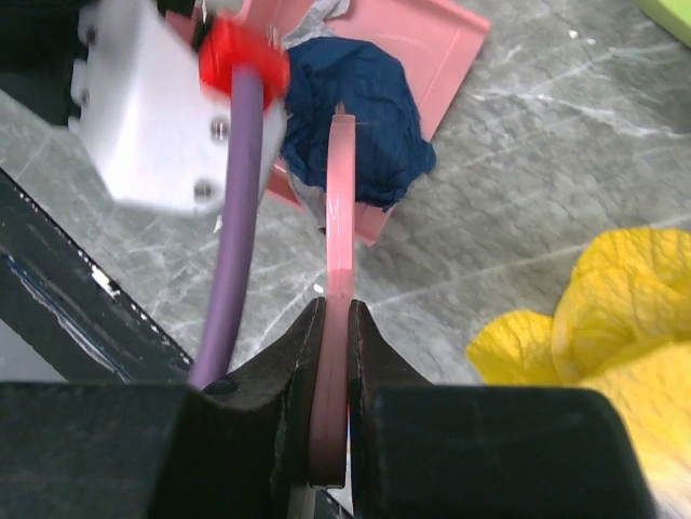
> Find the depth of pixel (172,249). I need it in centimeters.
33.3 centimeters
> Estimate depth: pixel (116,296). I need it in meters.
0.357 meters
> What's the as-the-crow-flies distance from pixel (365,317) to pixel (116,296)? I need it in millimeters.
313 millimeters
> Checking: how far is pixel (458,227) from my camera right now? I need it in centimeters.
28.5 centimeters
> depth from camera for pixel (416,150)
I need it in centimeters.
26.0 centimeters
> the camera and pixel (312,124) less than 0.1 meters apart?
No
